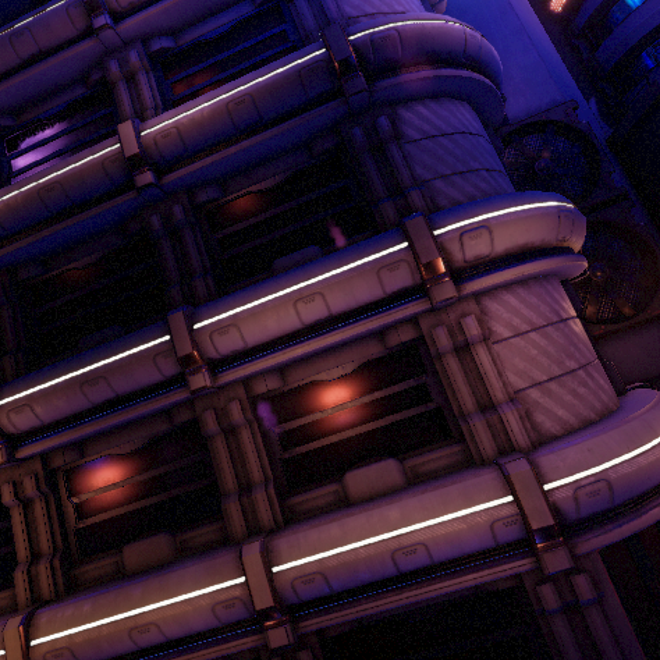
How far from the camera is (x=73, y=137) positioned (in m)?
11.5

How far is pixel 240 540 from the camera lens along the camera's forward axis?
345 inches

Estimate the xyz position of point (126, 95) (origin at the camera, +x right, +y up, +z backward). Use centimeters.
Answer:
(-524, 600, -1092)

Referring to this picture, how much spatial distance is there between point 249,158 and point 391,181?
10.7 feet

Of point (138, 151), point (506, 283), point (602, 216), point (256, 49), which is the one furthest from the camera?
point (602, 216)

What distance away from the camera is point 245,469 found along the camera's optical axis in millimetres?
9232

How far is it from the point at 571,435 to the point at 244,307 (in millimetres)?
6525

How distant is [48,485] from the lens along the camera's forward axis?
9766mm

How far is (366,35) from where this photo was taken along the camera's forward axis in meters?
9.18

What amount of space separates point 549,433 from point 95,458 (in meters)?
9.61

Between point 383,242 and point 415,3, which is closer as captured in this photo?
point 383,242

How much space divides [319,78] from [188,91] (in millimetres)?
3924

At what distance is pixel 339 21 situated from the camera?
10.0 m

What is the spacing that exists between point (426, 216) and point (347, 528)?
5931 millimetres

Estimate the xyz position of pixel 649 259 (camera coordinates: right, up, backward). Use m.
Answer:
(10.88, 2.43, -15.76)

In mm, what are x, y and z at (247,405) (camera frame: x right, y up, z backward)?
(-1747, -1571, -9253)

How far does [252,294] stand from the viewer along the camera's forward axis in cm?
878

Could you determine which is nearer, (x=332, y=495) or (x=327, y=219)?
(x=332, y=495)

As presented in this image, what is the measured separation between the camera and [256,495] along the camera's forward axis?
8847mm

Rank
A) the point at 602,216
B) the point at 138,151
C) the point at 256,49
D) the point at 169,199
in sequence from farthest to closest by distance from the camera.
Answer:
the point at 602,216
the point at 256,49
the point at 169,199
the point at 138,151

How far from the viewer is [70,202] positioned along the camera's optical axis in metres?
10.0

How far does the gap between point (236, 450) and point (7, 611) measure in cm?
631

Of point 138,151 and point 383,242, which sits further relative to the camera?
point 138,151
